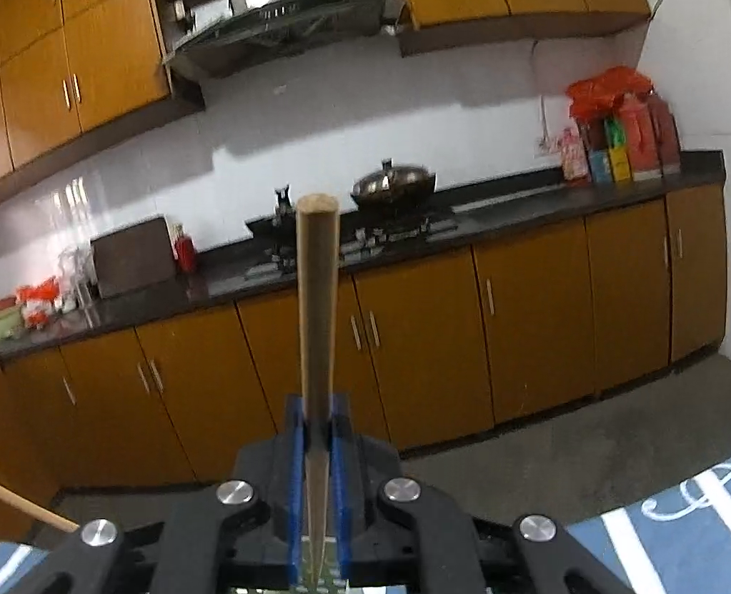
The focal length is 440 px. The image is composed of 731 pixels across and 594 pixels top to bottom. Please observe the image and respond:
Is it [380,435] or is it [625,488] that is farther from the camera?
[380,435]

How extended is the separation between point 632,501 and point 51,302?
8.457ft

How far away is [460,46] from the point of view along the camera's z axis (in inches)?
67.18

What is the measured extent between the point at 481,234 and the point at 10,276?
2407 millimetres

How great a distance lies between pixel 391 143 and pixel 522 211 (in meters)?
0.661

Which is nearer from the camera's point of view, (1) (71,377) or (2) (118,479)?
(1) (71,377)

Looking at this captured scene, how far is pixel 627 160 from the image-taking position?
1.590 metres

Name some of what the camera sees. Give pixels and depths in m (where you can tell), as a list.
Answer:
- lidded wok (394, 181): 1.487 m
- dark countertop (533, 201)

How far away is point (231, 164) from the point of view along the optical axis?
1802 mm

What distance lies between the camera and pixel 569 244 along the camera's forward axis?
1359mm

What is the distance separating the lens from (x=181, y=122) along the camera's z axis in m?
1.745

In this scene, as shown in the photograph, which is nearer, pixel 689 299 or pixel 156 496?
pixel 689 299

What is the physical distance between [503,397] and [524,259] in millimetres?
494

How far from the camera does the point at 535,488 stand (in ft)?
4.062

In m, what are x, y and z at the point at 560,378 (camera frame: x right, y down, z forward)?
(0.723, 0.294, 1.486)

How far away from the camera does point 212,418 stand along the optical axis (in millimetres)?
1465

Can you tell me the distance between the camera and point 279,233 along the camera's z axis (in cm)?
150.3

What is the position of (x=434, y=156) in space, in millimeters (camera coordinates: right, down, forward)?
(310, -608, 1828)
